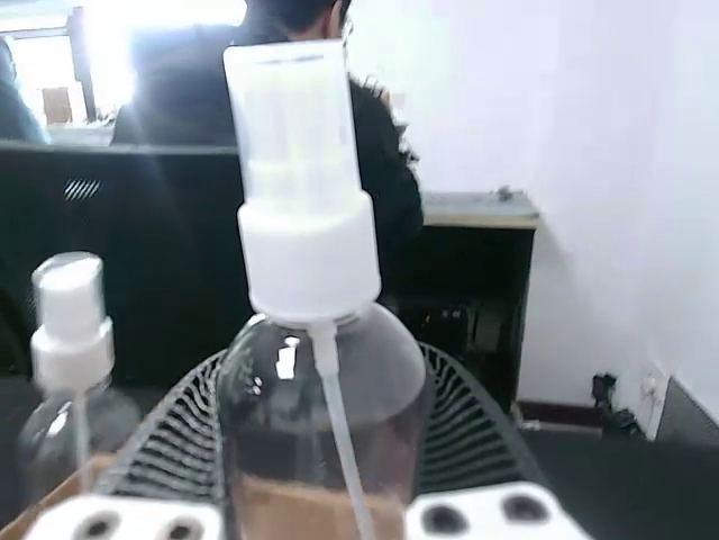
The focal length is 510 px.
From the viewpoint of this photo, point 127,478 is 0.08 m away.
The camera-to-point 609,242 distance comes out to 1.45 m.
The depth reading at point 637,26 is 1.26 m.
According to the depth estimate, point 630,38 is 1.28 m from the camera.
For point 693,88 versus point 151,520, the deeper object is point 693,88.
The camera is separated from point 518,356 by 1.67 m.
